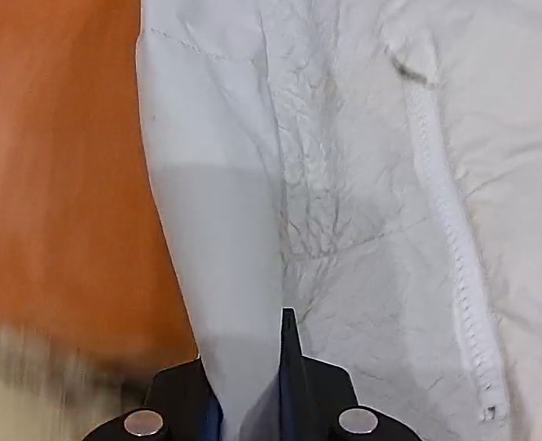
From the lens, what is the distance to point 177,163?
11.4 cm

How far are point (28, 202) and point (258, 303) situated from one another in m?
0.158

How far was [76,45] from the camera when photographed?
0.806 ft

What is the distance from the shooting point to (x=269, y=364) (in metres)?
0.096

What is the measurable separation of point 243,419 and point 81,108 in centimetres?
19.4

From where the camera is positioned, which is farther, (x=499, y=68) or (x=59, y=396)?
(x=499, y=68)

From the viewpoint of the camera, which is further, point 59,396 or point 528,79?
point 528,79

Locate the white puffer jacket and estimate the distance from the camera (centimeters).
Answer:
(485,119), 21.2 centimeters

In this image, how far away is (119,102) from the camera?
0.237m

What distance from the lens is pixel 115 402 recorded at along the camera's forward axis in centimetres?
19.0

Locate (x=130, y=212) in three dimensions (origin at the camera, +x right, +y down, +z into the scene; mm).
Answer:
(-64, -3, 218)

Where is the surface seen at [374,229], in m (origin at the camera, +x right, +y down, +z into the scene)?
(0.039, 0.004, 0.183)

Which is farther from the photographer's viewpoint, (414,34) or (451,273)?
(414,34)

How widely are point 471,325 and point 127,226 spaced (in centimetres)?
15.2

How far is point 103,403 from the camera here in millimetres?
188

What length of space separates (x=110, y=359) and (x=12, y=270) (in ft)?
0.201

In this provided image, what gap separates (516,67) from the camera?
22.3 cm

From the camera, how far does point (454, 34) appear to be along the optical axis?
229 mm
